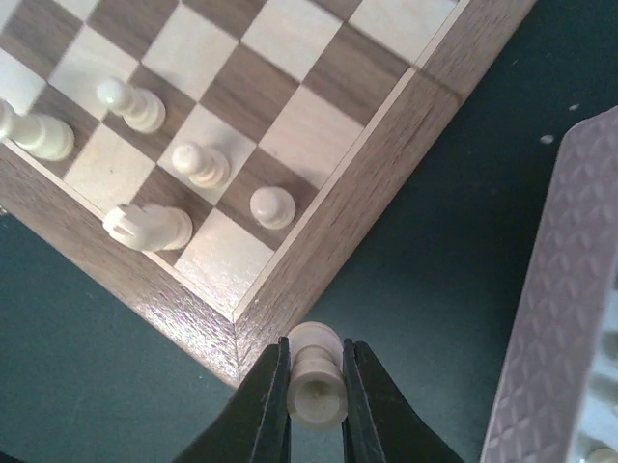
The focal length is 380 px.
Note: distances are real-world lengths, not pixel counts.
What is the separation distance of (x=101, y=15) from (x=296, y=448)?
0.678 ft

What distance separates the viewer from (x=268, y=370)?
0.074 metres

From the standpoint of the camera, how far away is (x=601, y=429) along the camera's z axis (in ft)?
0.361

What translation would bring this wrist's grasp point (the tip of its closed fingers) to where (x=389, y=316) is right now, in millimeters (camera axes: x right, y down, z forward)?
(35, 4, 72)

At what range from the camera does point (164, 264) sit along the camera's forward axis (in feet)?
0.502

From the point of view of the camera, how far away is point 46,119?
14.8cm

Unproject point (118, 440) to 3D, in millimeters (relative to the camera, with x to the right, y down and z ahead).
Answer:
(-90, 100, 180)

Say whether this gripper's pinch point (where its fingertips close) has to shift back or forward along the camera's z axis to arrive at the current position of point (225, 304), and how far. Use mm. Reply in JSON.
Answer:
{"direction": "forward", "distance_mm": 54}

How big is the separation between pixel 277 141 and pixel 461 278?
98 mm

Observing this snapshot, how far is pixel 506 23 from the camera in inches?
5.49

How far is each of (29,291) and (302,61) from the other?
17.1cm

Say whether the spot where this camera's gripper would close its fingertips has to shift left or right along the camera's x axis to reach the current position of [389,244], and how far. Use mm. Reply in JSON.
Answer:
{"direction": "right", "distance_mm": 35}

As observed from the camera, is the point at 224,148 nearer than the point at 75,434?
Yes

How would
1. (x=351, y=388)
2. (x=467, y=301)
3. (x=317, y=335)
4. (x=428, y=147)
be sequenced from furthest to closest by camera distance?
(x=467, y=301)
(x=428, y=147)
(x=317, y=335)
(x=351, y=388)

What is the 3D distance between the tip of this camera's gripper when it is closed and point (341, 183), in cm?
7.3

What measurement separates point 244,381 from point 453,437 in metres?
0.136

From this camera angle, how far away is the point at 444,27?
14.2 cm

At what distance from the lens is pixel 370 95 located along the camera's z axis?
0.473 feet

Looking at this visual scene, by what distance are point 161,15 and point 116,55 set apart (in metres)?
0.025

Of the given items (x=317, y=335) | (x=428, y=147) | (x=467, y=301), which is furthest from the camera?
(x=467, y=301)

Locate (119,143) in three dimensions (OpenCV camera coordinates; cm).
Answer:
(-7.7, -3.7, 15.5)

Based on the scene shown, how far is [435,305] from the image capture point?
0.543 ft

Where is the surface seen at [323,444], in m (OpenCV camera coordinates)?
(0.008, 0.096, 0.170)

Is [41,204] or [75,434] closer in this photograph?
[41,204]

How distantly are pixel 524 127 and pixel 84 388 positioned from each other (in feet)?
0.778

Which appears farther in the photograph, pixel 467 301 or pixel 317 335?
pixel 467 301

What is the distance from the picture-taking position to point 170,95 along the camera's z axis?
153 mm
